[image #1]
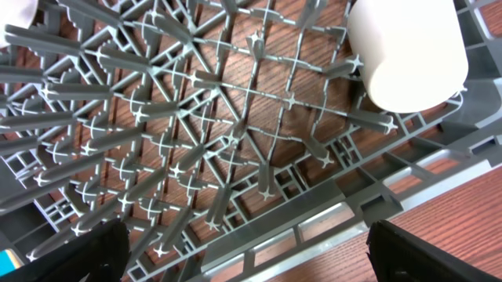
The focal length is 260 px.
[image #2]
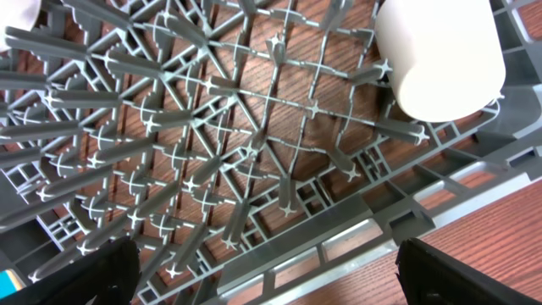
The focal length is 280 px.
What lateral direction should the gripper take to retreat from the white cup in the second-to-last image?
Left.
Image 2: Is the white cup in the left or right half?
Right.
